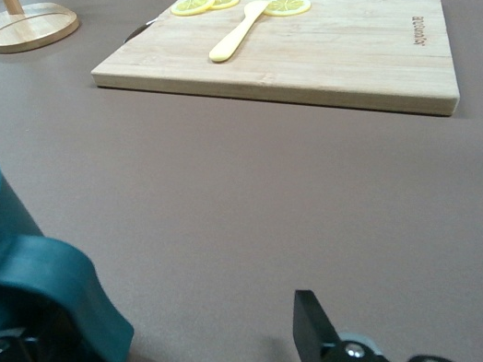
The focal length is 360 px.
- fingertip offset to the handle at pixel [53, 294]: left 3.5 cm, up 3.3 cm and back 5.9 cm
